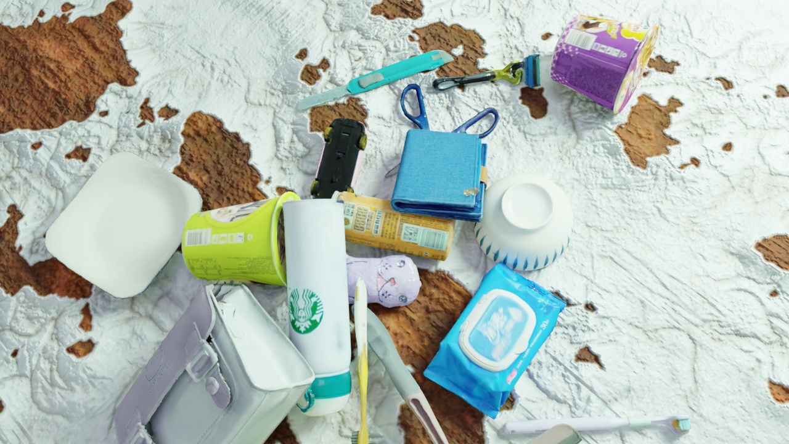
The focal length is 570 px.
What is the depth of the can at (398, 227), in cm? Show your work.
Edge pixels: (332, 197), (455, 223)
Real size across the line of sight: about 14.8 cm
Size in the image = sqrt((455 - 332)^2 + (223 - 197)^2) = 126 px
Distance = focal length * real size / size in the image = 570 * 14.8 / 126 = 67.0 cm
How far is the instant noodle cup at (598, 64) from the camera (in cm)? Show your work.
Edge pixels: (658, 25), (614, 113)
Real size across the line of sight: about 12.3 cm
Size in the image = sqrt((658 - 614)^2 + (113 - 25)^2) = 98 px
Distance = focal length * real size / size in the image = 570 * 12.3 / 98 = 71.5 cm
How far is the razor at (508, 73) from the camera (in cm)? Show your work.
Edge pixels: (433, 81), (539, 78)
Real size across the line of sight: about 14.2 cm
Size in the image = sqrt((539 - 433)^2 + (81 - 78)^2) = 106 px
Distance = focal length * real size / size in the image = 570 * 14.2 / 106 = 76.4 cm
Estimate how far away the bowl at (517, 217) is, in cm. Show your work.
Edge pixels: (475, 225), (572, 225)
Real size across the line of sight: about 11.3 cm
Size in the image = 572 - 475 = 97 px
Distance = focal length * real size / size in the image = 570 * 11.3 / 97 = 66.4 cm
